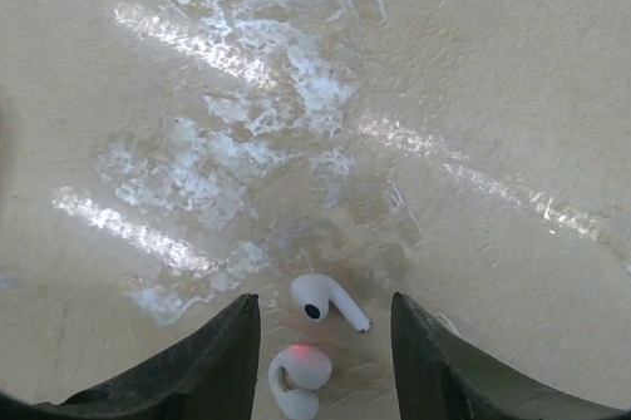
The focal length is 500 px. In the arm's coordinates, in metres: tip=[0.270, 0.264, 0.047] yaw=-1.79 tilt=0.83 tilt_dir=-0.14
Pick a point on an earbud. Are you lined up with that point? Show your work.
Earbud: at (314, 291)
Spot straight below the gripper: (330, 294)
Offset right in the picture ≈ -0.006 m
Offset up in the picture ≈ 0.002 m
Picture right, in the arm's axes = (cos(yaw), sin(yaw)) = (cos(-1.79), sin(-1.79)) = (-0.217, -0.976)
Picture up, in the arm's axes = (-sin(yaw), cos(yaw)) = (0.976, -0.217)
Move = offset right × picture right + offset up × picture up = -0.006 × (-0.217, -0.976) + 0.002 × (0.976, -0.217) = (0.003, 0.005) m
Goal = tip + move = (0.270, 0.264) + (0.003, 0.005) = (0.273, 0.269) m
Length of the move = √(0.003² + 0.005²) = 0.006 m
Lined up (within 0.02 m)? 0.006 < 0.02, so yes
